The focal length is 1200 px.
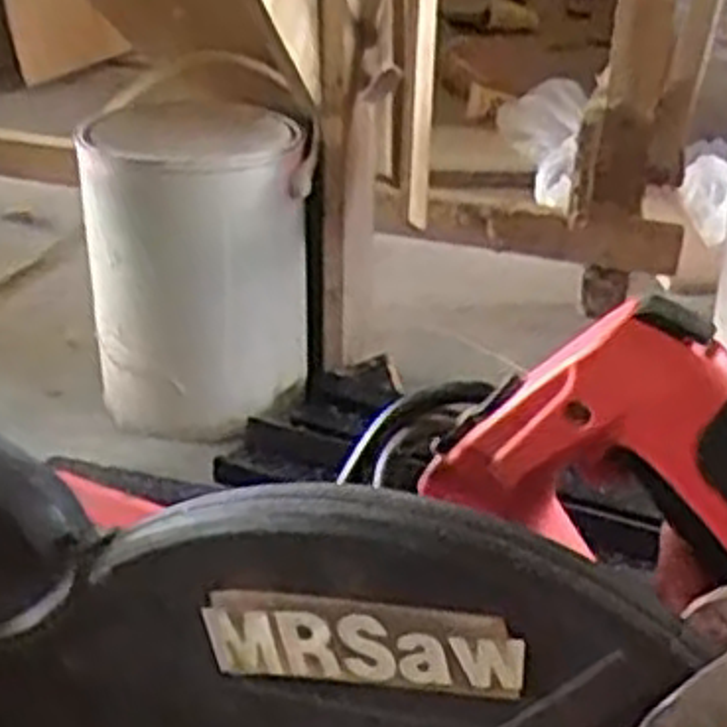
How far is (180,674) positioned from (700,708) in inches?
5.88

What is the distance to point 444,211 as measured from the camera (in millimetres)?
1164

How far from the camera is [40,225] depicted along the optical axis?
4.435 ft

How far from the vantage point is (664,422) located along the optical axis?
0.34m

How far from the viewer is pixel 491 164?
4.959ft

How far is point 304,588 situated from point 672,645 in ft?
0.31

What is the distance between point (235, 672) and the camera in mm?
324

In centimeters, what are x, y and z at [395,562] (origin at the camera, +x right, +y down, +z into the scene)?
(0.8, 4.9, 28.9)

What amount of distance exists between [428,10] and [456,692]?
72.4 cm

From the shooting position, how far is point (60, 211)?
133.9 cm

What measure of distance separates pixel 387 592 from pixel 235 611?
4.6 cm

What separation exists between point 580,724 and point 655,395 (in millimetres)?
100

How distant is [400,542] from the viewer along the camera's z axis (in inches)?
11.37

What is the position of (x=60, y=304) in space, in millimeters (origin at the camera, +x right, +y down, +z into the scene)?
(-290, -55, 1205)

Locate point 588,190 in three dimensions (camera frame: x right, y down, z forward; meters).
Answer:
(0.209, -0.160, 1.108)

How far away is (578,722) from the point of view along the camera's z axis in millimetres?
286

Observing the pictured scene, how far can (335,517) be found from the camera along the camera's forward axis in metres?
0.29

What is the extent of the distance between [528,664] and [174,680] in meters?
0.11
